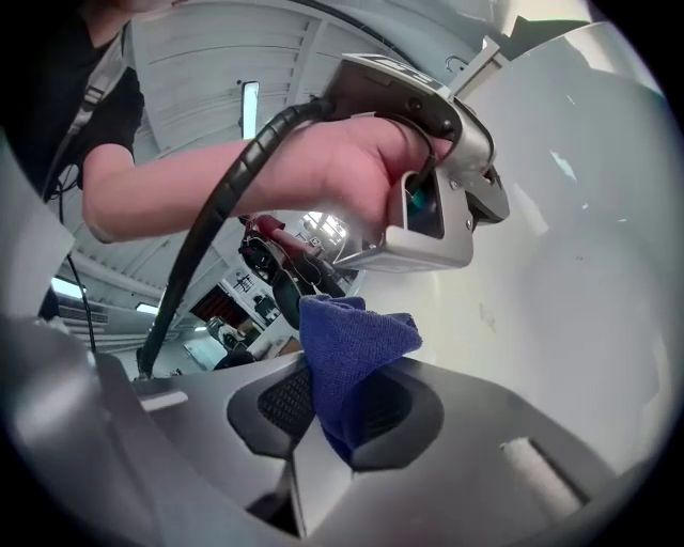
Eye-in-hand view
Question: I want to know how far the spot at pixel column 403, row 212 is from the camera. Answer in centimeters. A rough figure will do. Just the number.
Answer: 9

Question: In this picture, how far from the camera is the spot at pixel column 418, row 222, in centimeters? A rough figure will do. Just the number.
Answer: 10

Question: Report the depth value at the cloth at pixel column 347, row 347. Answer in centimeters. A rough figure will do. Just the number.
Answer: 6

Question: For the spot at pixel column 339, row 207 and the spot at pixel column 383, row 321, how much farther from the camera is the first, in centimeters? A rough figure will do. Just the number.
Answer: 4

